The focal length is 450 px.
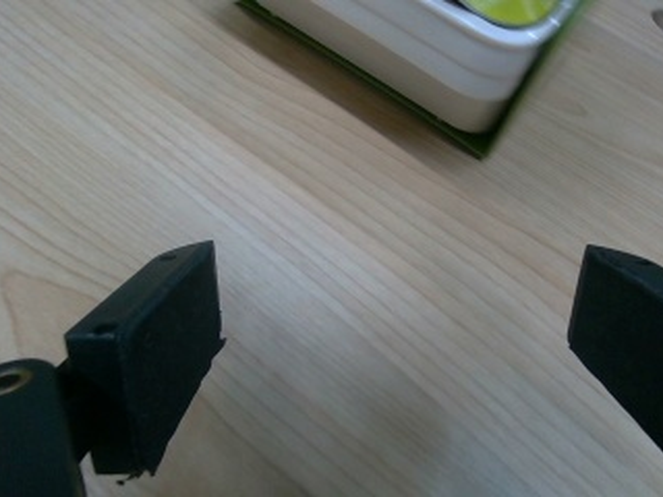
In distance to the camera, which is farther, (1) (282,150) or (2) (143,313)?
(1) (282,150)

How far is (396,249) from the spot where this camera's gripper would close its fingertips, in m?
0.038

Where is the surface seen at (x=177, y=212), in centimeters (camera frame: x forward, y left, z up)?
(14.1, 4.7, 1.1)

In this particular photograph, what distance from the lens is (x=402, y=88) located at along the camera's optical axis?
0.177m

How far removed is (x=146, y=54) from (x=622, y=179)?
0.678 feet

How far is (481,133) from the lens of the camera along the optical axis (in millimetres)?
175

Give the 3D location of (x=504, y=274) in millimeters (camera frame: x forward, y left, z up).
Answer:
(152, -59, -9)

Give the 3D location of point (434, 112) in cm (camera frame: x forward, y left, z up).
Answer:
(17.9, -4.1, 5.4)

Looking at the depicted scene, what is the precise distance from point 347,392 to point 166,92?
126 mm

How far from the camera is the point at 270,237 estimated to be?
0.142m

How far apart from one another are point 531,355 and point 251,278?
0.290 feet

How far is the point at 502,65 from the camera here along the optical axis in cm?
12.0

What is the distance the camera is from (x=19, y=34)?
170 mm

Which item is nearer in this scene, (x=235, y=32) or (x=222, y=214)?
(x=222, y=214)

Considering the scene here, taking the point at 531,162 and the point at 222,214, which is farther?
the point at 531,162

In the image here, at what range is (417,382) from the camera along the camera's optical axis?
125mm

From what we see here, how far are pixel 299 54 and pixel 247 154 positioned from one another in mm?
65

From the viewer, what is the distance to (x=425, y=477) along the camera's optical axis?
112mm

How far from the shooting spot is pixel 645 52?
0.873 feet

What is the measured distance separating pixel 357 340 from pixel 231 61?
0.127 metres

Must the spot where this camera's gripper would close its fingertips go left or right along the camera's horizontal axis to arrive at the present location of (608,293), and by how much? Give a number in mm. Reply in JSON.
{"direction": "right", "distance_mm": 38}

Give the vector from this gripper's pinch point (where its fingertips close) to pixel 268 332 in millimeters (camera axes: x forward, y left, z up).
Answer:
(13, 31, -17)

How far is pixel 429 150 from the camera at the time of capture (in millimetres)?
179

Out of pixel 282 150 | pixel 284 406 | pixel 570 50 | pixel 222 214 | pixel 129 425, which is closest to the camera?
pixel 129 425

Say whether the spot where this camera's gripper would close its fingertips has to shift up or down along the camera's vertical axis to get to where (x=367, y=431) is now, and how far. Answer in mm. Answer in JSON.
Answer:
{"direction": "down", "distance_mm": 41}

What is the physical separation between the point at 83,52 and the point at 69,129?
41mm

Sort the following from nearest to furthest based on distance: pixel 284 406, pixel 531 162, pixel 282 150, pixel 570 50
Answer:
pixel 284 406 < pixel 282 150 < pixel 531 162 < pixel 570 50
